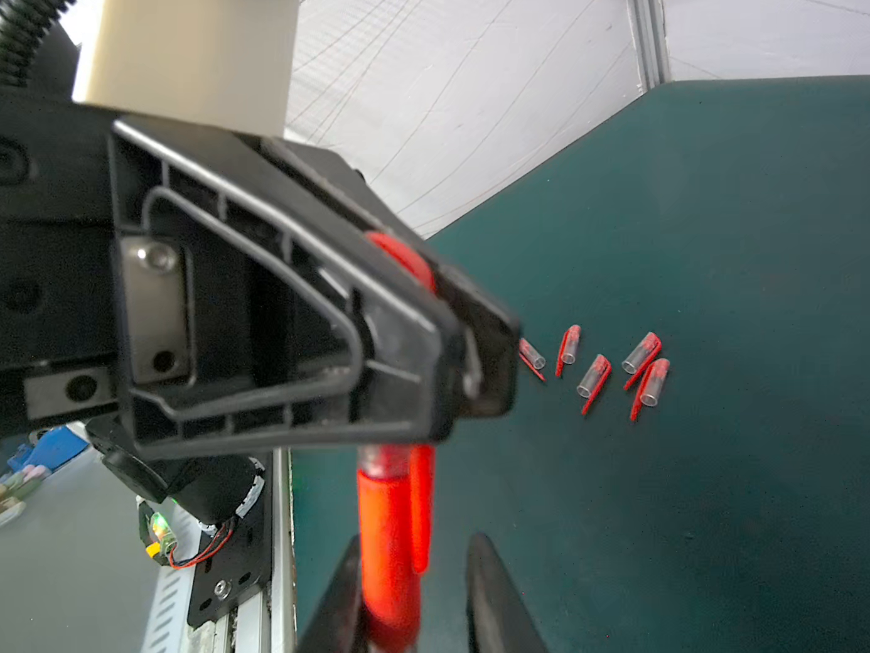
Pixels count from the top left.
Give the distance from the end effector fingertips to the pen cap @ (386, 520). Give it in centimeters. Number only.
3.4
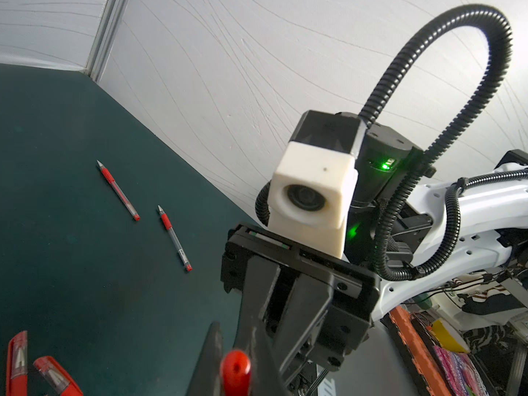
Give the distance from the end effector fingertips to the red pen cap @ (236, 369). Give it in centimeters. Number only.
2.6
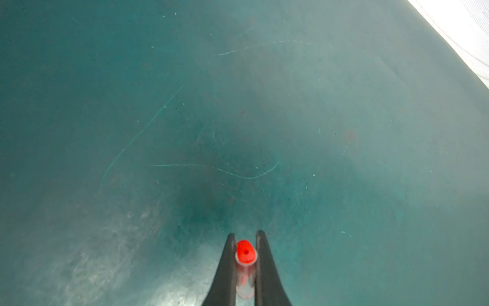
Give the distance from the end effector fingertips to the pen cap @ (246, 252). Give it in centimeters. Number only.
1.9
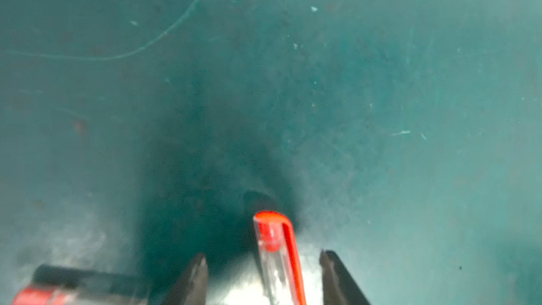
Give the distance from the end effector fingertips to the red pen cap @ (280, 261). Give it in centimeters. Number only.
0.8
